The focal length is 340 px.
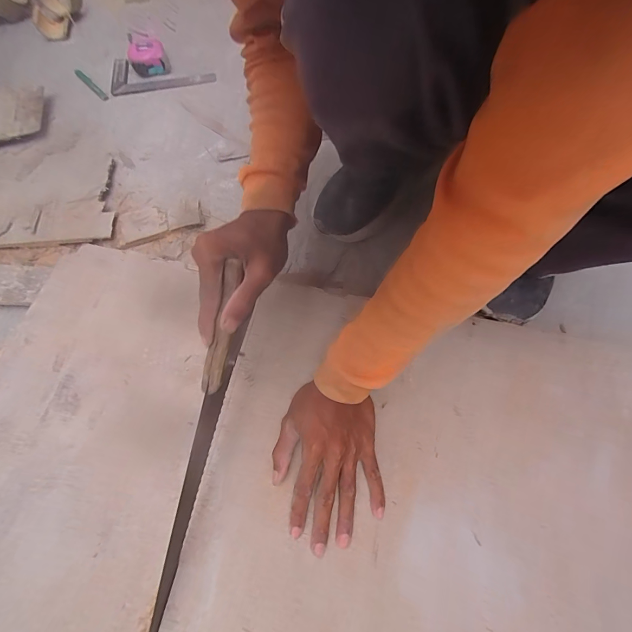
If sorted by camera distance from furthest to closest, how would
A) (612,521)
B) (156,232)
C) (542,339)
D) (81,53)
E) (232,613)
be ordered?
(81,53)
(156,232)
(542,339)
(612,521)
(232,613)

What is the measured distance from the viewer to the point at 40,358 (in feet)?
1.380

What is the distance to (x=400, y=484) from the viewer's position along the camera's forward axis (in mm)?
374

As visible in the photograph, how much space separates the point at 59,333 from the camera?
1.424 ft

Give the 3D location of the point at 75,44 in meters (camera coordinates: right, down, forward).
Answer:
(-0.546, -0.618, 0.772)

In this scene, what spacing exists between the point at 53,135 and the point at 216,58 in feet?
1.208

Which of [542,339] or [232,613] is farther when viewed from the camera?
[542,339]

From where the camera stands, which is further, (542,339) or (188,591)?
(542,339)

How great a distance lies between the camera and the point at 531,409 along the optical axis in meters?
0.407

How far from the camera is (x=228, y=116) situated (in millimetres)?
684

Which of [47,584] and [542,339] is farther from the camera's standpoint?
[542,339]

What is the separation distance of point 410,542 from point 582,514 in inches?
7.37

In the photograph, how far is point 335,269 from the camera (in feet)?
1.724

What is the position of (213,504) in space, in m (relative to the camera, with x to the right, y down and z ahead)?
(-0.109, 0.201, 0.361)

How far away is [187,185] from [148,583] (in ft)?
1.886

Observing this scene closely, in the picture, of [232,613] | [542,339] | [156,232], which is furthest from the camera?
[156,232]

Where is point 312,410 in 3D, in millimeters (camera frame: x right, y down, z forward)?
(-4, 103, 370)

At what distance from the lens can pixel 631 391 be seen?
41.3 cm

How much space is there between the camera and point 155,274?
48.5 cm

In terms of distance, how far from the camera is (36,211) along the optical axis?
1.879 ft

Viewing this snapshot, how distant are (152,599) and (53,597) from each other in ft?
0.309

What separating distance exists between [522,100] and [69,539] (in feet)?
1.686

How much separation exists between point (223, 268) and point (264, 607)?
327 mm
